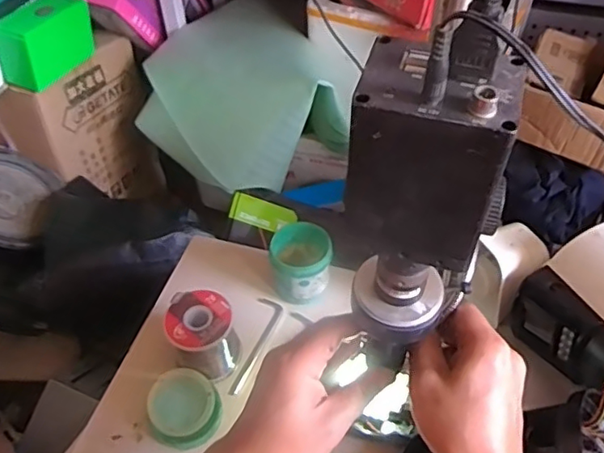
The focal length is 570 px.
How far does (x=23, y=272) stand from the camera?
2.992 ft

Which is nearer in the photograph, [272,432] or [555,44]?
[272,432]

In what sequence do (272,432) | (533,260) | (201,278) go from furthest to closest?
(201,278) → (533,260) → (272,432)

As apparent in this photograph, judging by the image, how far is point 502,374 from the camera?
0.355 meters

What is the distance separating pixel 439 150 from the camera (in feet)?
0.754

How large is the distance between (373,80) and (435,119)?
0.103 ft

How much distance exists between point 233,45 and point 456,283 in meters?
0.692

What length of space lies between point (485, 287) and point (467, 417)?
21.4cm

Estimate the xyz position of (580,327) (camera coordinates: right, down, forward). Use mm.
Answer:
(230, 83, 460)

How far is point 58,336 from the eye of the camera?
922mm

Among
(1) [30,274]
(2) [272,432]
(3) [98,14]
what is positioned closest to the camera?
(2) [272,432]

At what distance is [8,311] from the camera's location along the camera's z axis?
2.999ft

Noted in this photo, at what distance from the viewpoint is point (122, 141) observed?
1.123 meters

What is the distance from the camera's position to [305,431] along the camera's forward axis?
1.234 feet

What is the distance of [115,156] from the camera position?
1114mm

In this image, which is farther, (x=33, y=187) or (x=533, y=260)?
(x=33, y=187)

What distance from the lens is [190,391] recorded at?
0.523 m

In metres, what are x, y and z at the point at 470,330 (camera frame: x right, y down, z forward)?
(0.114, 0.070, 0.380)

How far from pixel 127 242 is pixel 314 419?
1.855ft

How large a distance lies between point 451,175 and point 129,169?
3.362 feet

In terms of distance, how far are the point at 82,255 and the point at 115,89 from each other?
37.4 cm

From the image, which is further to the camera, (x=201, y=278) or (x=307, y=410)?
(x=201, y=278)

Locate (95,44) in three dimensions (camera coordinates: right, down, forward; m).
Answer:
(-0.359, -0.315, 1.010)
